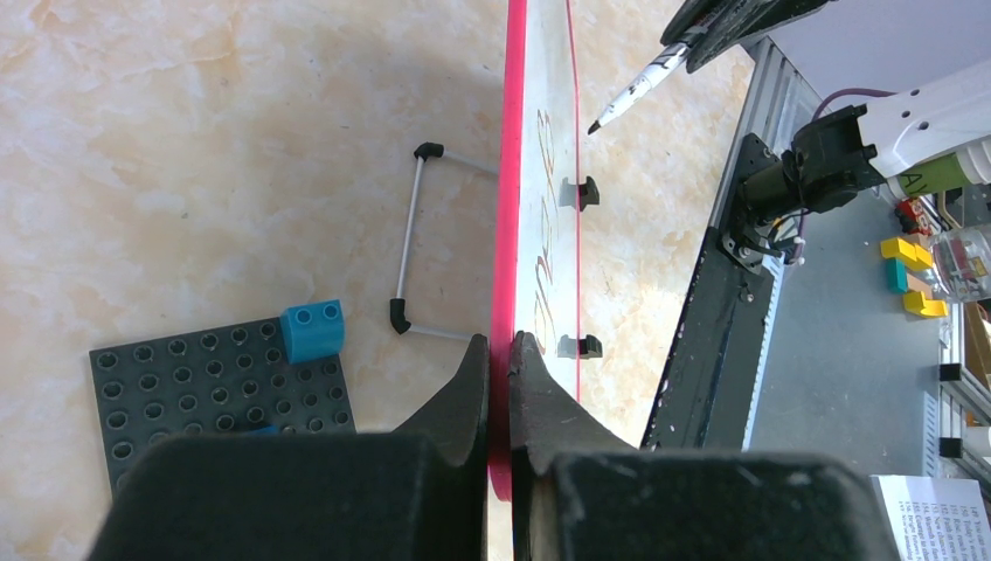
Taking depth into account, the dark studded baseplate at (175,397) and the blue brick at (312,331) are 0.08 metres apart.
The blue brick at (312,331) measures 0.04 metres across.
